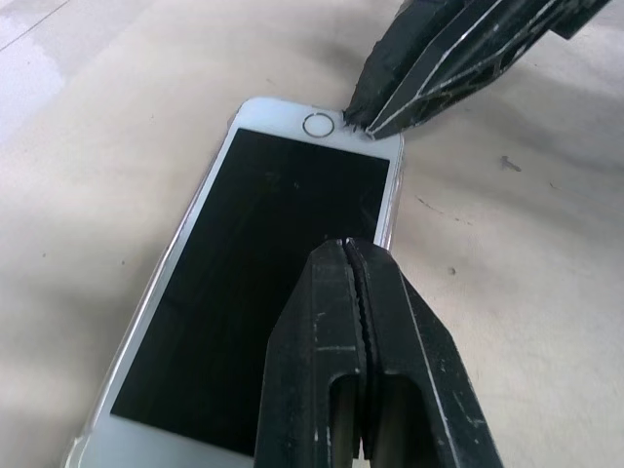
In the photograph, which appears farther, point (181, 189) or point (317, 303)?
point (181, 189)

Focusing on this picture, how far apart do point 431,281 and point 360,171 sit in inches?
1.63

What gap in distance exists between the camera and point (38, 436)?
0.09m

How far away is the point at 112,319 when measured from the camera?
0.10m

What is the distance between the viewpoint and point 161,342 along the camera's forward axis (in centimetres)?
9.8

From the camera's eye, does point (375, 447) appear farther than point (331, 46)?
No

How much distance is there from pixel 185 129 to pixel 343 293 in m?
0.10

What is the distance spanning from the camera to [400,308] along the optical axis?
0.07 m

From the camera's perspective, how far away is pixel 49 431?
0.09 m

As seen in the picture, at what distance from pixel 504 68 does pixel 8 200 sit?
165 mm

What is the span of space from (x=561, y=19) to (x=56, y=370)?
0.17 meters

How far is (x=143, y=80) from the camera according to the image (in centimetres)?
16.1

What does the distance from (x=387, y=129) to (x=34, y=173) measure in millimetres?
125

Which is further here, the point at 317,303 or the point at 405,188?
the point at 405,188

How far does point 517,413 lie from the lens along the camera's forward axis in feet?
0.33

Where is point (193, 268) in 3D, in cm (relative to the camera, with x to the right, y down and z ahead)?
(-3.4, 0.9, 10.9)

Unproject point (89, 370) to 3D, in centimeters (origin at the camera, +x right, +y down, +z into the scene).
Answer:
(-5.7, 3.5, 9.8)

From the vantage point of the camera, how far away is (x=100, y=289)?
0.11 meters

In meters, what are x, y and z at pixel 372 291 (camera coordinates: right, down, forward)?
(0.011, 0.010, 0.069)

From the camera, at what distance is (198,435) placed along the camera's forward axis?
3.34 inches

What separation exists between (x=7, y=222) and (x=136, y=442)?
87mm

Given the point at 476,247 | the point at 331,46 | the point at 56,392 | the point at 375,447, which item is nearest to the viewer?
the point at 375,447

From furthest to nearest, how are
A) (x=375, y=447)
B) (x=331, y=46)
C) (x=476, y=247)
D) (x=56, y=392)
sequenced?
1. (x=331, y=46)
2. (x=476, y=247)
3. (x=56, y=392)
4. (x=375, y=447)
